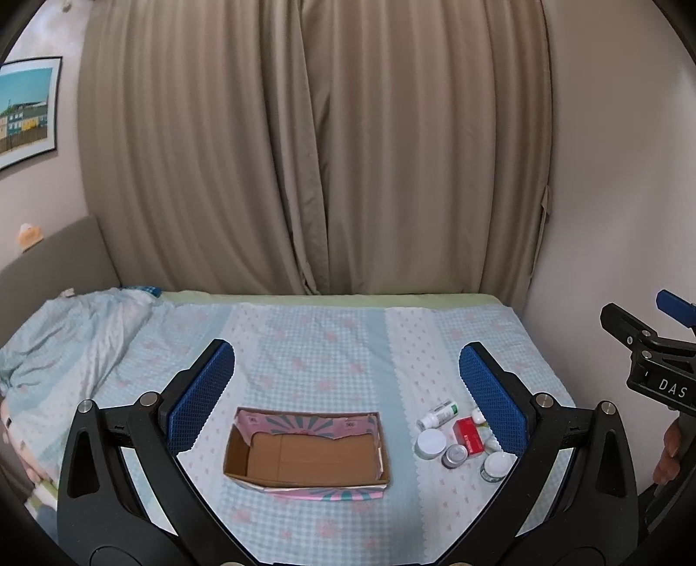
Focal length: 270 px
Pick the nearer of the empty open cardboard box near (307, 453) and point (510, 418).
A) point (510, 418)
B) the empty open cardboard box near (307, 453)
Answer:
A) point (510, 418)
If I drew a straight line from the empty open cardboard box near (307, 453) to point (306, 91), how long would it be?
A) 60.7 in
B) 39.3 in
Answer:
B) 39.3 in
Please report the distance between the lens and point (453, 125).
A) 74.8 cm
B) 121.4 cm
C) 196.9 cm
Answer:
A) 74.8 cm
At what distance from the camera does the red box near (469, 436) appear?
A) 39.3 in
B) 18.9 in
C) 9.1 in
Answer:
B) 18.9 in
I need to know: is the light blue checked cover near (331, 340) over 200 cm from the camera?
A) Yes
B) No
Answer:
B) No
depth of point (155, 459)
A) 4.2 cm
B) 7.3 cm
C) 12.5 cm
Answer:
A) 4.2 cm
